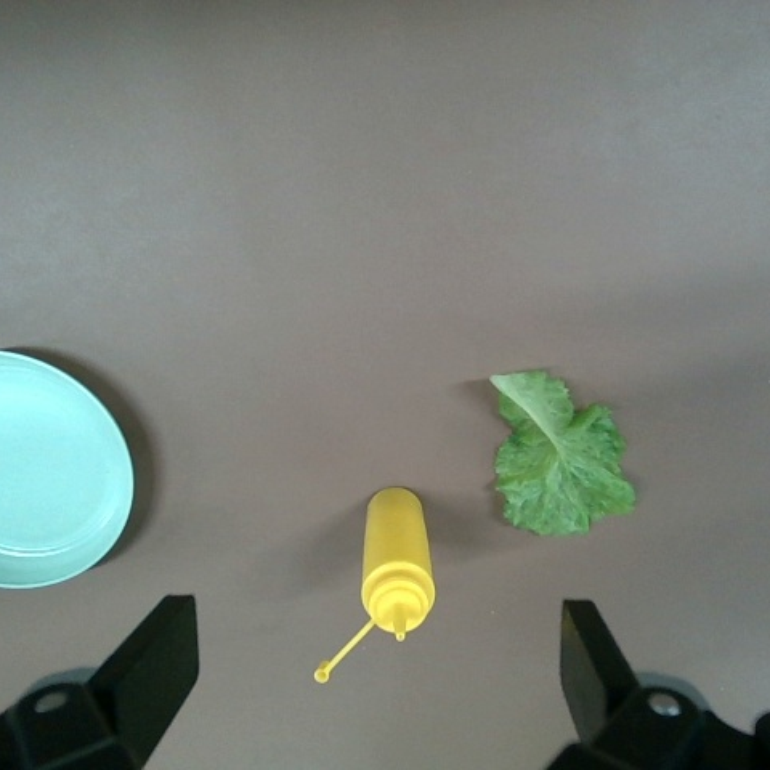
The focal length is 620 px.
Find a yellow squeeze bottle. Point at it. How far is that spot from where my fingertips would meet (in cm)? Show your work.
Where the fingertips would meet: at (384, 613), depth ≈ 16.4 cm
Yellow squeeze bottle: at (398, 562), depth ≈ 40.2 cm
Forward = object depth − fingertip depth = 40.2 − 16.4 = 23.8 cm
Right of the fingertips ≈ -0.7 cm
Down from the fingertips ≈ 5.3 cm
Distance = √(forward² + right² + down²) = √(23.8² + (-0.7)² + 5.3²) = 24.4 cm
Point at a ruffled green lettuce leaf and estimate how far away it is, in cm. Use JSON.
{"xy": [559, 456], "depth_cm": 51.3}
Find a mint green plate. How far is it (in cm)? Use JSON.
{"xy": [15, 470], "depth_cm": 50.4}
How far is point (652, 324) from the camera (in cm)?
51.0
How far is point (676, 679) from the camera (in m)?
0.59
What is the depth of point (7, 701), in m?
0.56
